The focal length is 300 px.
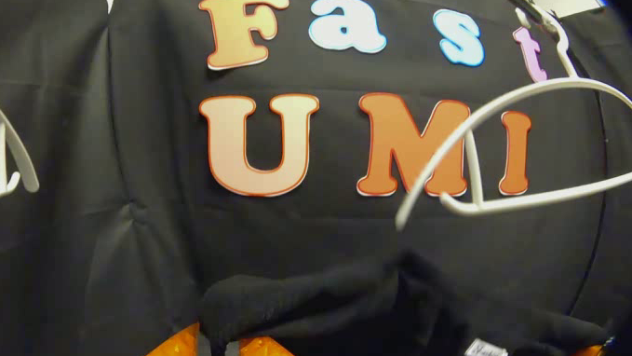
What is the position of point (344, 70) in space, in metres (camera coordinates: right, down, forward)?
(0.108, -0.366, 0.863)

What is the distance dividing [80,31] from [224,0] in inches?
20.04

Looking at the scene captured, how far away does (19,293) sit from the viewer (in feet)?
1.11

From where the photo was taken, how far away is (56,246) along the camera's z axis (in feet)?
1.56

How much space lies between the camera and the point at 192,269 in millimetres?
913

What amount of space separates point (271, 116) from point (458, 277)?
915mm

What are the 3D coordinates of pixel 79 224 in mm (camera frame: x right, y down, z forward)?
(-583, 136, 566)

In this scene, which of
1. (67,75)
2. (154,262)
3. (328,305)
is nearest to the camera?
(328,305)

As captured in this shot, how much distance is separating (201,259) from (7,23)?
100.1 centimetres

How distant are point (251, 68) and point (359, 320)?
86.3cm

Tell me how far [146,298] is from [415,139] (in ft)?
3.30

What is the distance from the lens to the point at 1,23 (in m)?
0.28

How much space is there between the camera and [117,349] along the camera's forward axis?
0.59 m

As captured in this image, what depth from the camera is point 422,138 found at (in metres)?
0.88

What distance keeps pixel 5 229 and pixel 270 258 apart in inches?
29.11

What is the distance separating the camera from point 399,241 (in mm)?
912

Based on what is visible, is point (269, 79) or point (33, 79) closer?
point (33, 79)

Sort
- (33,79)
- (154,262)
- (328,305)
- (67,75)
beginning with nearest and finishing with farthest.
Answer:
(328,305)
(33,79)
(67,75)
(154,262)

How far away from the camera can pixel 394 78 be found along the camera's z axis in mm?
872

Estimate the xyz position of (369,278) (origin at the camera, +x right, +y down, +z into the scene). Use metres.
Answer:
(0.032, 0.059, 0.150)

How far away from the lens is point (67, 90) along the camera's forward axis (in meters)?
0.55

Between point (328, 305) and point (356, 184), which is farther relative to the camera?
point (356, 184)
